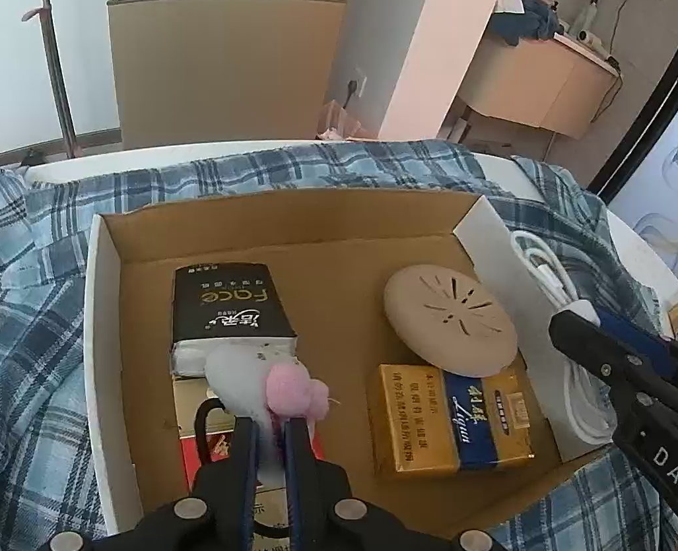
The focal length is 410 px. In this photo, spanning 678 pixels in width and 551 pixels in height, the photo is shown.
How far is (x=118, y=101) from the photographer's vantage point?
78.3cm

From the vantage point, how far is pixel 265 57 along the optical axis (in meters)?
0.839

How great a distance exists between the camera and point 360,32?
1.226m

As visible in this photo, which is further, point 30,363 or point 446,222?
point 446,222

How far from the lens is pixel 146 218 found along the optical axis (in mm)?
187

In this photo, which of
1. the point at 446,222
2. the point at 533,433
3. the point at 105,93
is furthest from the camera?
the point at 105,93

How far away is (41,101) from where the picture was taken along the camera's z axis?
106.9 centimetres

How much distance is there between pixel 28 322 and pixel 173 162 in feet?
0.515

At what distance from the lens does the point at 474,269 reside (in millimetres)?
278

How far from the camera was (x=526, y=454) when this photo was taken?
0.179m

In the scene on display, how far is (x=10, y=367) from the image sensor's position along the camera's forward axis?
5.60 inches

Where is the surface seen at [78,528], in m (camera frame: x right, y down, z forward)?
(-0.106, 0.105, 0.119)

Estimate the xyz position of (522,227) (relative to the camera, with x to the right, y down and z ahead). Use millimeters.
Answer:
(153, -42, 311)

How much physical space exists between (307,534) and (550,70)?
1.591 m

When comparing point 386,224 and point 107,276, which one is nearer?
point 107,276

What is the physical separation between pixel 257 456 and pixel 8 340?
0.504 ft

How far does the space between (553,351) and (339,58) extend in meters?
1.457

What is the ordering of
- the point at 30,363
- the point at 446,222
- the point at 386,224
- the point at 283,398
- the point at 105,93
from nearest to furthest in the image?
the point at 283,398, the point at 30,363, the point at 386,224, the point at 446,222, the point at 105,93

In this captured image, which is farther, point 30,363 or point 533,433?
point 533,433

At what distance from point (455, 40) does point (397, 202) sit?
3.560ft

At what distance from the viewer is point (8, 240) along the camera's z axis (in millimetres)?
192

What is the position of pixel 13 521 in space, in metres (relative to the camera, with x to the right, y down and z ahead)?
(-0.136, 0.103, 0.107)

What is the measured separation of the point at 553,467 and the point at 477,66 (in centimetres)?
135.6
